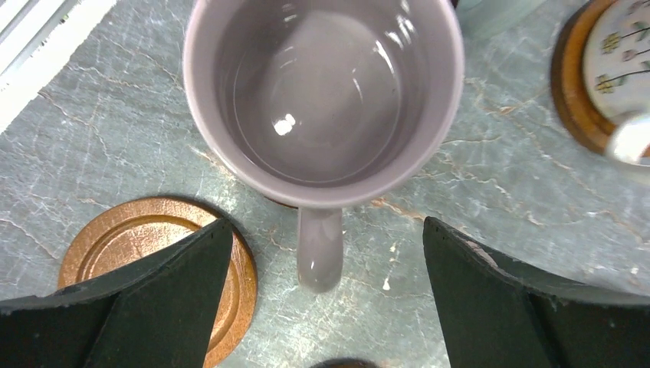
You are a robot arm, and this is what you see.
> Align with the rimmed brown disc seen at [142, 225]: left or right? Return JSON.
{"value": "left"}
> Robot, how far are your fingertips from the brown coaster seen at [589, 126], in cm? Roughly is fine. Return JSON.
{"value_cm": 19}
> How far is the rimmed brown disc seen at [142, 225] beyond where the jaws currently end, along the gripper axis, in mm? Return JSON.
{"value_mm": 21}
